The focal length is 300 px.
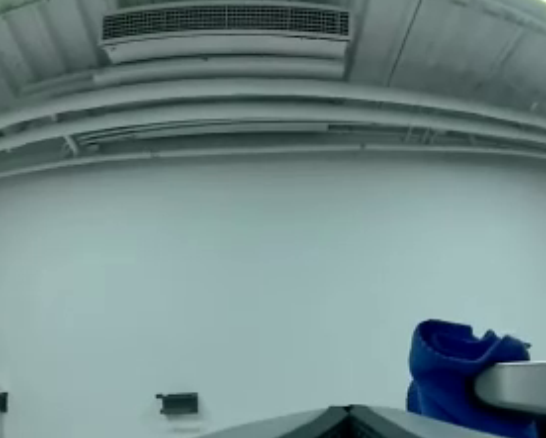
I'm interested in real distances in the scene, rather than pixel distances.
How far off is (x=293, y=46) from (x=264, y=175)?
0.776 m

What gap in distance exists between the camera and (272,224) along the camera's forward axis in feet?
5.751

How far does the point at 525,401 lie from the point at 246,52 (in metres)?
1.809

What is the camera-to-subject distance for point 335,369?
4.348 ft

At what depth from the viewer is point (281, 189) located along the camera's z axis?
1.879m

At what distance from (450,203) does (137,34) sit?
209.4 centimetres

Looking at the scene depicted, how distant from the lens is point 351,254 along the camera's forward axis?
164.2 centimetres

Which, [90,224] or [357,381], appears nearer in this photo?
[357,381]

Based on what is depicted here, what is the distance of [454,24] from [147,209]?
2168 mm

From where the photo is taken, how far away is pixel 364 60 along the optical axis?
1.813 m

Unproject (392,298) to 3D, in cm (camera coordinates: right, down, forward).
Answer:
(64.4, 43.0, 149.8)

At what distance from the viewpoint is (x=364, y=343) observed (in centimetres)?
138.1

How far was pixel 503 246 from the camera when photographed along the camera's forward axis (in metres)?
1.637

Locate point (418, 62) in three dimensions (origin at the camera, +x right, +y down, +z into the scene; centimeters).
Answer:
(91.6, -108.8, 176.6)

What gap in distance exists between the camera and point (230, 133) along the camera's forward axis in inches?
81.41

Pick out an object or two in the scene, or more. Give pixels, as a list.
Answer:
- blue cloth [461, 363]

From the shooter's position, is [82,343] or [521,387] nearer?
[521,387]

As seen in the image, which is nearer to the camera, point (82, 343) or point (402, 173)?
point (82, 343)
